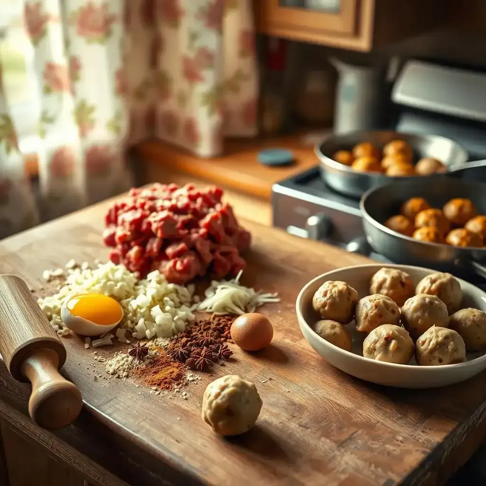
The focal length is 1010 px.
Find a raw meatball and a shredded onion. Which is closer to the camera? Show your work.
Raw meatball: pixel (230, 405), depth: about 107.9 cm
Shredded onion: pixel (234, 297), depth: about 130.4 cm
Comparison: 107.9 < 130.4
Answer: raw meatball
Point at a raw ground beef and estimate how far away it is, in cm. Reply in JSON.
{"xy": [176, 233], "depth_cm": 136.1}
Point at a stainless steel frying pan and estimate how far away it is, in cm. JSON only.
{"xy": [381, 138], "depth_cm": 169.0}
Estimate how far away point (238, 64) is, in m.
1.909
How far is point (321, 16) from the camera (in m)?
1.715
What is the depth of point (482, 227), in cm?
138.4
